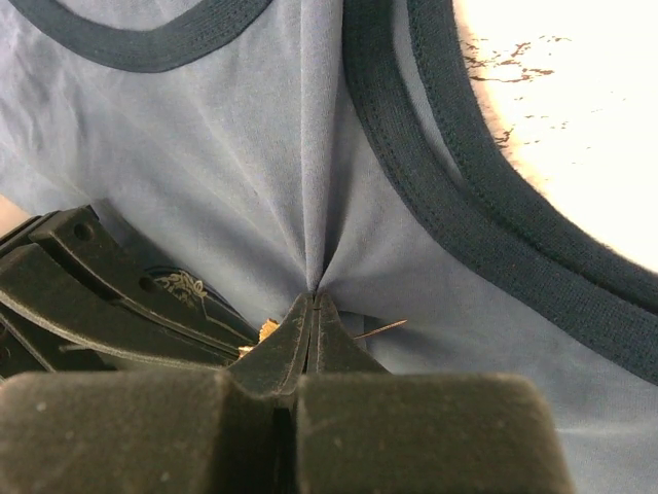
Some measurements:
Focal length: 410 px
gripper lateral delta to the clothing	Left 14 millimetres
